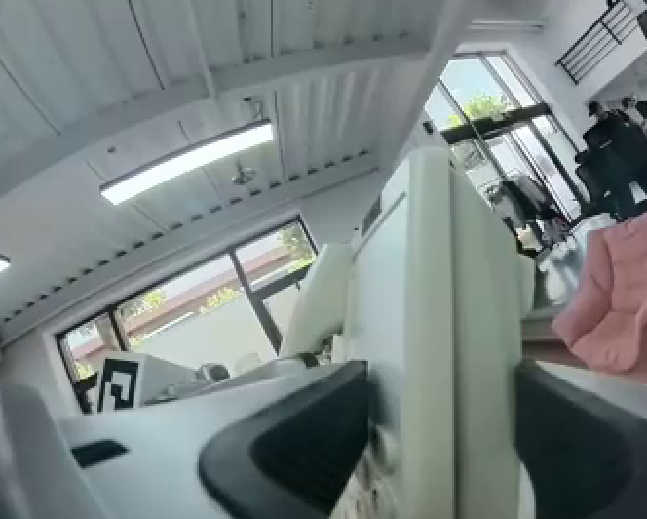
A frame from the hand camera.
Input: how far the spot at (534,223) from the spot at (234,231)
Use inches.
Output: 169.2 in
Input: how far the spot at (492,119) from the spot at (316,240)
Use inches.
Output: 163.0 in
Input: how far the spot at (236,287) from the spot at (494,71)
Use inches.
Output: 264.4 in
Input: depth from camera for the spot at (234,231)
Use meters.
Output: 3.643 m
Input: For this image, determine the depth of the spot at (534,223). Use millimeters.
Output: 3738 mm
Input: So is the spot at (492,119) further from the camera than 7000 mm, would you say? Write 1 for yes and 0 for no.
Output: 0
